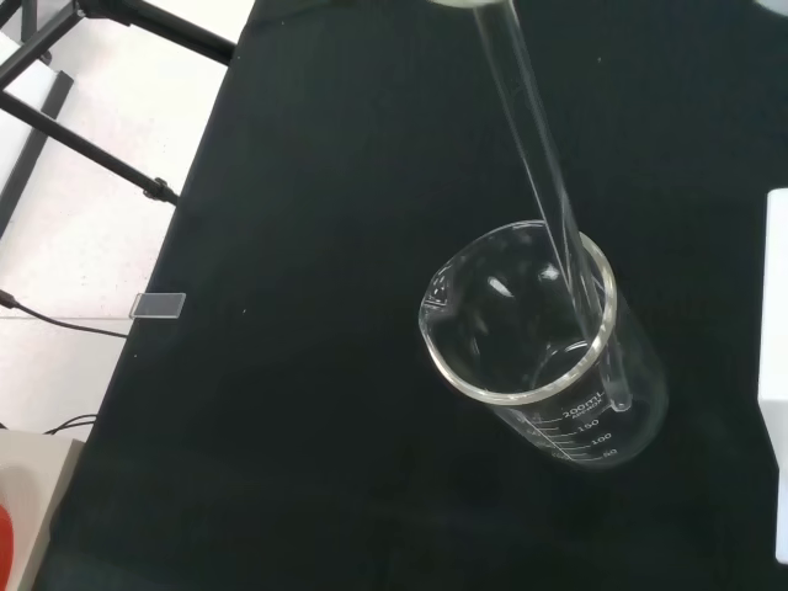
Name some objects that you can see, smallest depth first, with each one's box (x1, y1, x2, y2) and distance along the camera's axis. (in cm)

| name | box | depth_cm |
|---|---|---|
| clear glass beaker | [419, 222, 667, 469] | 30.3 |
| red object | [0, 506, 14, 590] | 47.9 |
| white plastic object | [0, 430, 82, 591] | 49.8 |

